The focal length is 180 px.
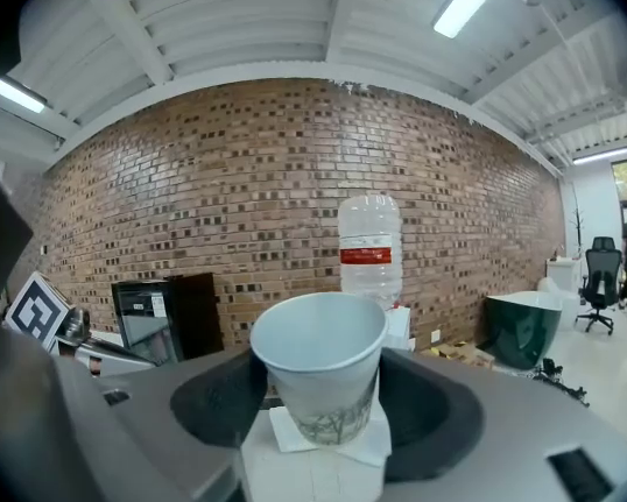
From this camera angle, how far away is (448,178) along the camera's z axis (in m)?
1.14

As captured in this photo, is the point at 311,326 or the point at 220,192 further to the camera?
the point at 220,192

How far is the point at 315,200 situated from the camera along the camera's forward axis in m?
1.03

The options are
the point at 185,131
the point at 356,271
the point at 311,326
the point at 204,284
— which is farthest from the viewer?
the point at 185,131

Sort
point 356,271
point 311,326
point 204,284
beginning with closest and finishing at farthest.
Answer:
point 311,326
point 356,271
point 204,284

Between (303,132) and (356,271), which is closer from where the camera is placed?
(356,271)

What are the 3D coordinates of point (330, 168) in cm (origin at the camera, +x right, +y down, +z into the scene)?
(10.2, -51.8, 104.3)

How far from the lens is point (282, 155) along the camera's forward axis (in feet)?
3.32

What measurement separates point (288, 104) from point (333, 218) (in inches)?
34.09

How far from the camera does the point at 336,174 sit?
3.432ft

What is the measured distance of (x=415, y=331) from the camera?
1090 millimetres

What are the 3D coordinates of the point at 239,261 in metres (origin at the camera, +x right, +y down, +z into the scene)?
(-0.433, 0.058, 0.985)

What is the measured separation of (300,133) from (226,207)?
0.66m

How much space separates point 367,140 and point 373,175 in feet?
0.87

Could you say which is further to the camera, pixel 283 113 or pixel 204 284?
pixel 283 113

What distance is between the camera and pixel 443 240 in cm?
112.1

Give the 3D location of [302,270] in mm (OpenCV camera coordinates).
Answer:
(-66, 116, 1022)

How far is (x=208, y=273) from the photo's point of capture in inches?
35.41

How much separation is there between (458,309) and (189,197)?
212.9 centimetres

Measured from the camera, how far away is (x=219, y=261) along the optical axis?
973mm

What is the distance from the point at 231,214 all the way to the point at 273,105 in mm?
806

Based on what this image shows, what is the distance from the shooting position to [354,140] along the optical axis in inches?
41.78

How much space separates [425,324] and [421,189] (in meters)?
1.00
